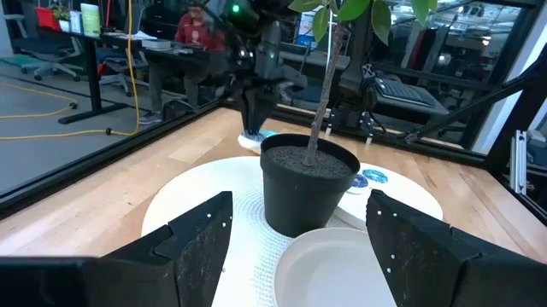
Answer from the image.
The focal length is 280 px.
How far is the matte black round pot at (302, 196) from my fingertips?
Distance from the claw tips to the matte black round pot is estimated at 19.4 centimeters.
How far must the jaws travel forward to reach the level of the white plate at (329, 275)?
Depth-wise, along the approach, the white plate at (329, 275) lies in front of the fingers by 13.6 centimeters.
Distance and direction, both horizontal and vertical, from the gripper's aim to the white plate at (329, 275)?
Aligning the claw with the white plate at (329, 275) in the end effector's frame takes 4.6 centimeters to the right and 16.4 centimeters down.
